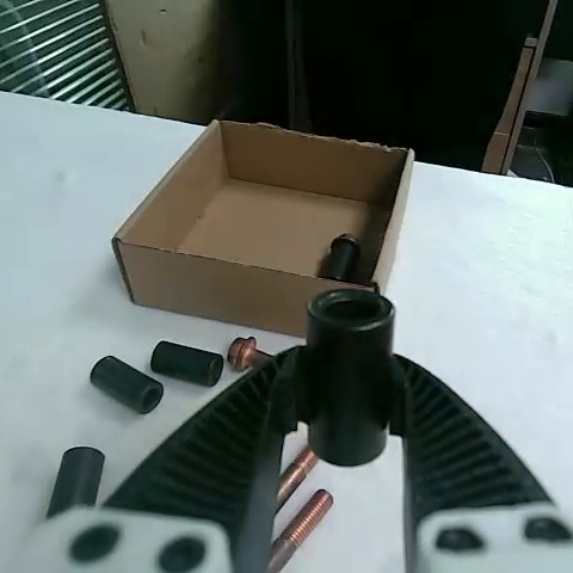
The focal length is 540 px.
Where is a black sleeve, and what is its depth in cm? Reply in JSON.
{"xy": [351, 340], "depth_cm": 11.9}
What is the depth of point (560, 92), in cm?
177.4
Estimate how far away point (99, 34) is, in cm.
99.8
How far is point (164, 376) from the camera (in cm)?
29.4
